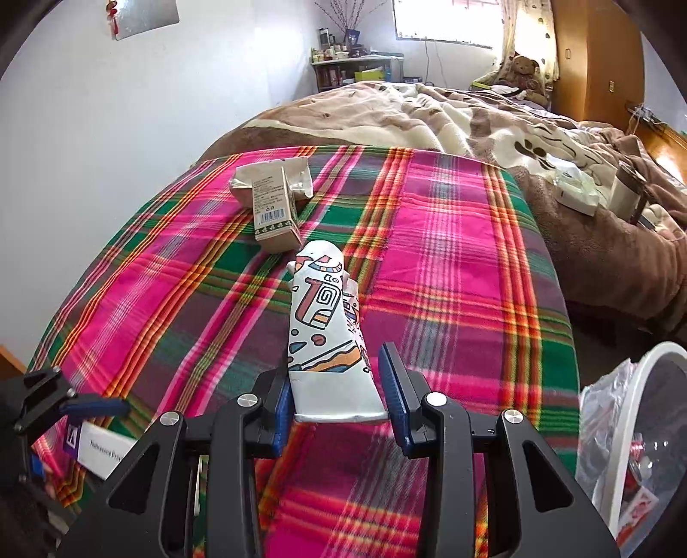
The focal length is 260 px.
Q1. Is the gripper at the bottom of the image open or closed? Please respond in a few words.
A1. It is open.

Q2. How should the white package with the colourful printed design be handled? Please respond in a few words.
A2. Grip its sides gently, without crushing.

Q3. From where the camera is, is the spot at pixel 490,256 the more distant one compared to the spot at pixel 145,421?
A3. yep

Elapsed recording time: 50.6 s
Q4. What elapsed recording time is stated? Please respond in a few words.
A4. 50.6 s

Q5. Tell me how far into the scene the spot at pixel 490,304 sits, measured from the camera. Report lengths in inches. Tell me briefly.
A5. Close to 6.3in.

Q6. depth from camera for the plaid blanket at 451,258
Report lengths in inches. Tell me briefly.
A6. Somewhere near 7.6in.

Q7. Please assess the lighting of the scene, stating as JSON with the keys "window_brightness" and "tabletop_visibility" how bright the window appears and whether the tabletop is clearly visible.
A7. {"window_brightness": "very bright", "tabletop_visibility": "clear"}

